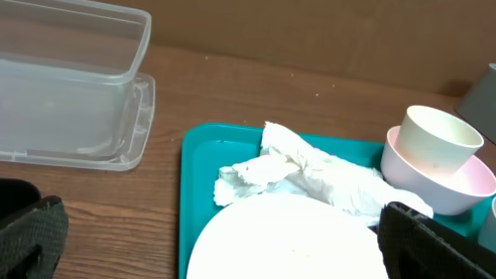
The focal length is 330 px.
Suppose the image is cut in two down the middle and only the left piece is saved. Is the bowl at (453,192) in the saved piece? no
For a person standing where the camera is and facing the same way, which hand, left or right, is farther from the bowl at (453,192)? left
